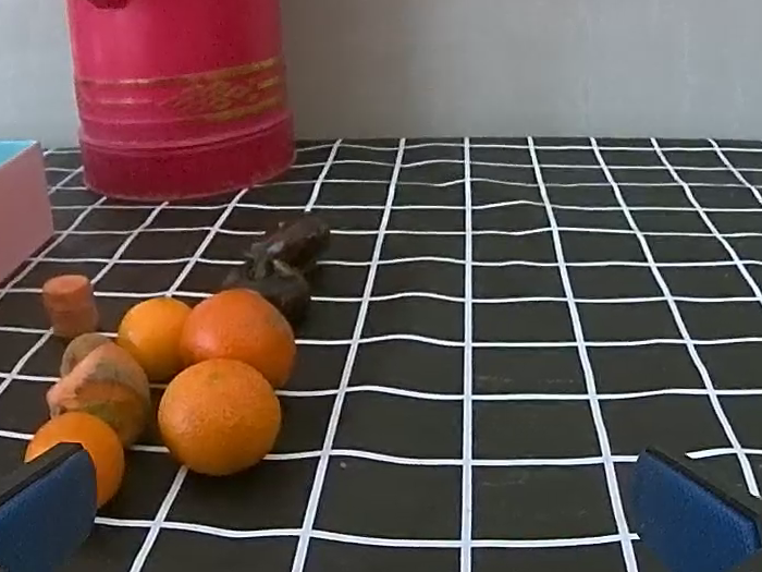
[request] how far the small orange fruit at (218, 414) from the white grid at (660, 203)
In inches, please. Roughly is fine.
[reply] That's roughly 13 inches.
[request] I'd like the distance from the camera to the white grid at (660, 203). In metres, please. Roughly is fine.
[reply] It's about 0.46 metres away.
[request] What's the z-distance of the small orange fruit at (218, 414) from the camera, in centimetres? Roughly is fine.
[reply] Roughly 24 centimetres from the viewpoint.
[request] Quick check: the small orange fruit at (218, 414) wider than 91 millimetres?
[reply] no
